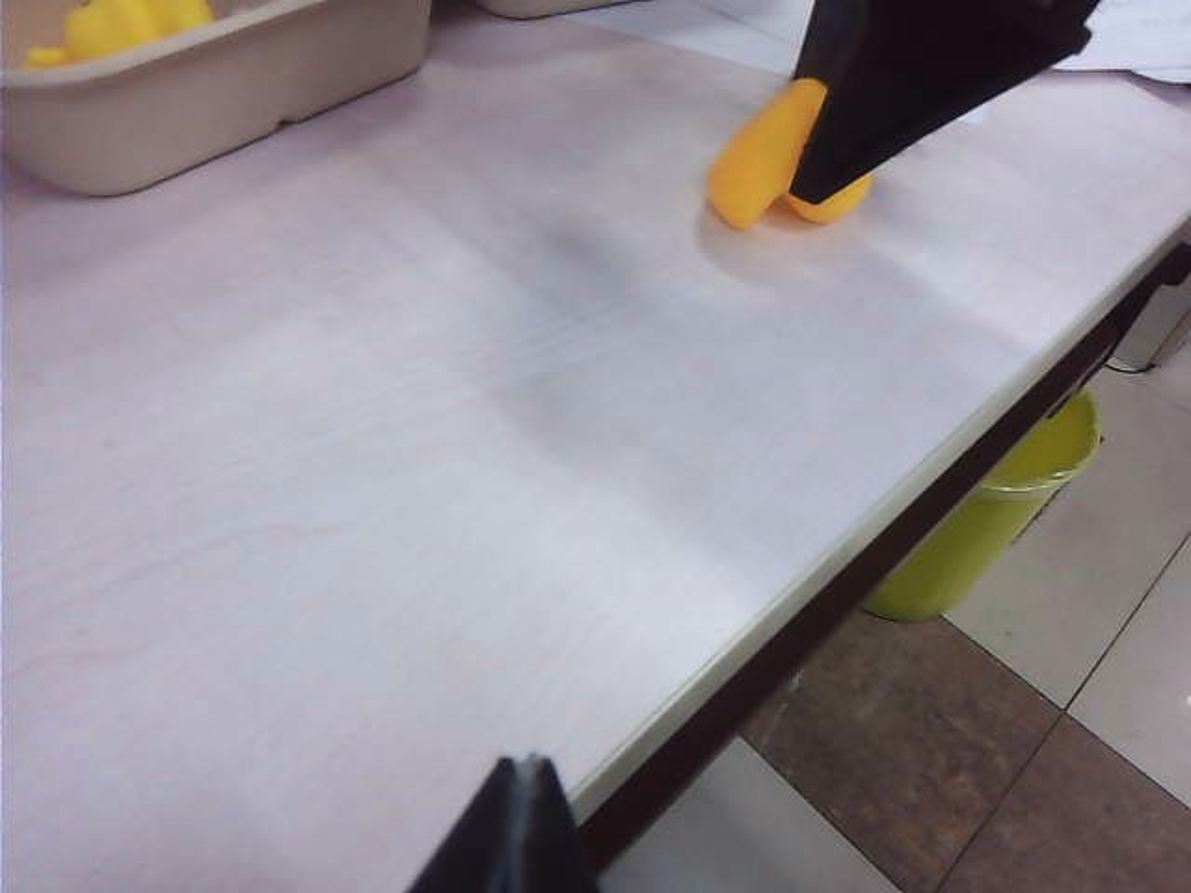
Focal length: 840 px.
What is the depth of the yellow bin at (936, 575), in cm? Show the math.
True size ≈ 31.7 cm
Opposite edges: (894, 618), (1096, 413)
Size in the image = √((1096 − 894)² + (618 − 413)²) = 288 px
Distance = focal length × true size ÷ size in the image = 840 × 31.7 ÷ 288 = 92.5 cm
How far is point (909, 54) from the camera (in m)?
0.22
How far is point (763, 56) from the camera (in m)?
0.36
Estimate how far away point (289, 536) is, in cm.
19.5
